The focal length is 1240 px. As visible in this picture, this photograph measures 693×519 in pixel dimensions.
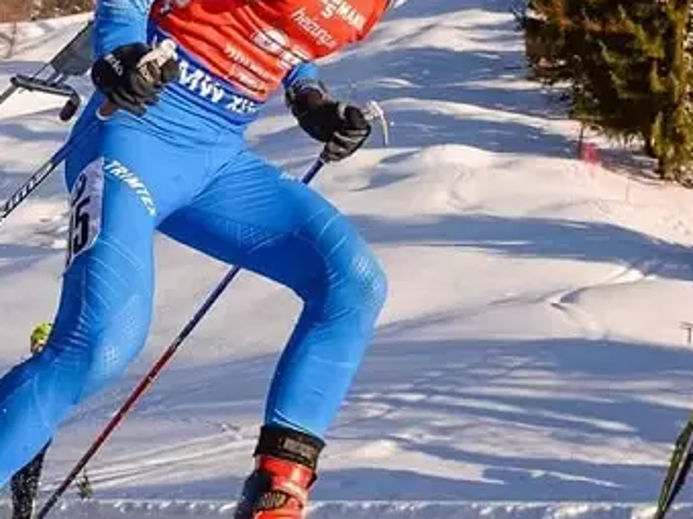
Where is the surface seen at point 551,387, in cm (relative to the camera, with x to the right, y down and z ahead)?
(248, 154, 1495)

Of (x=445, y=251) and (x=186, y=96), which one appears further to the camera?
(x=445, y=251)

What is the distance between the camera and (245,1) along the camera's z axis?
10.3 feet

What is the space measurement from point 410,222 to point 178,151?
21.2 metres

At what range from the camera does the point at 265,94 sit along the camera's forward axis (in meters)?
3.35

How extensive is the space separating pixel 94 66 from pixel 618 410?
471 inches

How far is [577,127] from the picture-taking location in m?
33.9

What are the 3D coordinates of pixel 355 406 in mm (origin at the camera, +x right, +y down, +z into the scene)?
(116, 1713, 14657)

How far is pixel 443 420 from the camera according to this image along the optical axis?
13.6m

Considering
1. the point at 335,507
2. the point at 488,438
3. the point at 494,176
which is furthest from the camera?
the point at 494,176

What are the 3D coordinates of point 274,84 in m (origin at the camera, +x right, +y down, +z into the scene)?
(-0.20, -0.48, 3.39)

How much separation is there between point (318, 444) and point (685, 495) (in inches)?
334

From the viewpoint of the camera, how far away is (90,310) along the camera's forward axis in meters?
2.92

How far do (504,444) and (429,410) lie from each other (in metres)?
1.53

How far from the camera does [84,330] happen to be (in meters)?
2.92

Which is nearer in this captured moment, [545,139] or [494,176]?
[494,176]

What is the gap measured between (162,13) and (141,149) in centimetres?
38

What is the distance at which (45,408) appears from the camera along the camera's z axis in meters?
2.94

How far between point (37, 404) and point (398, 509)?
20.2 ft

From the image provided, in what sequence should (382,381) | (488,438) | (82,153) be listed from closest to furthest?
(82,153)
(488,438)
(382,381)

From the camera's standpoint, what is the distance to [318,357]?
3182mm

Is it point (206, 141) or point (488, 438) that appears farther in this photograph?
point (488, 438)

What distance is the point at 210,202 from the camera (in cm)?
334
